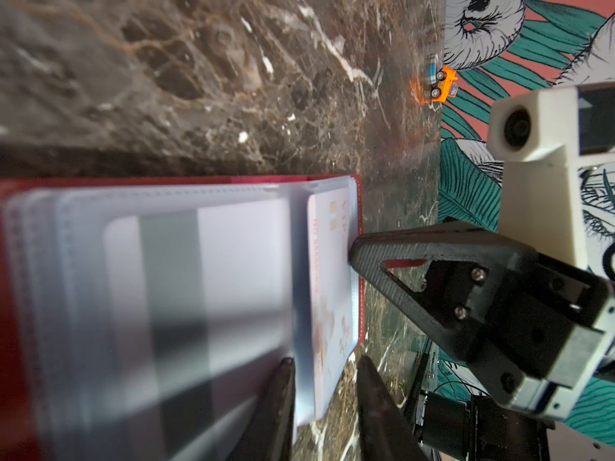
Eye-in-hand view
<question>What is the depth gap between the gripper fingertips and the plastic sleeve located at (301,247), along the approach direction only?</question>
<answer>Still 22 millimeters.</answer>
